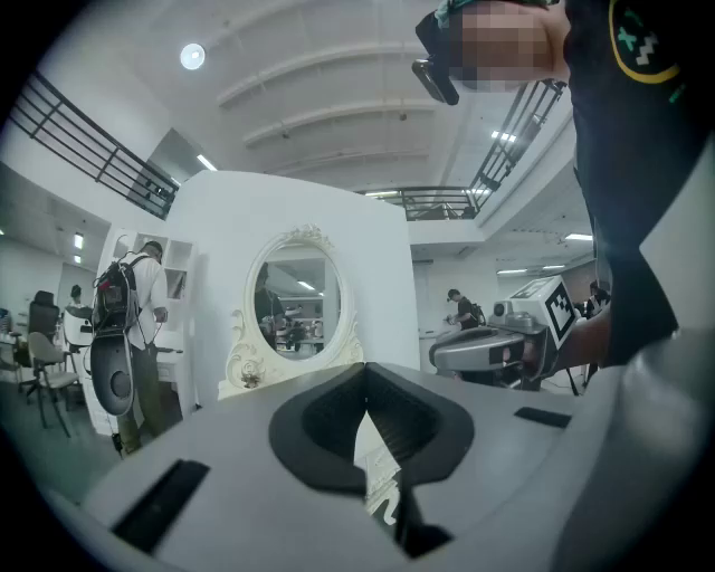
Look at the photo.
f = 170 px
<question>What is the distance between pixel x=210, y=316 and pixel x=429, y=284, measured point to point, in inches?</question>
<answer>161.0 inches</answer>
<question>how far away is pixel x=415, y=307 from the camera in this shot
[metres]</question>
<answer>1.220 metres, roughly.</answer>
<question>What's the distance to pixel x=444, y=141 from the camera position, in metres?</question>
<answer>I'd estimate 3.367 metres.</answer>
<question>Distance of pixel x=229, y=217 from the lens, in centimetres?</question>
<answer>153.8 centimetres from the camera.</answer>
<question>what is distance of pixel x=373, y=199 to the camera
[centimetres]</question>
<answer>It's 140.7 centimetres away.</answer>
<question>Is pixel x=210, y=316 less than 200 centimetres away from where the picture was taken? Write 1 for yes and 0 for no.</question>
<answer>1</answer>
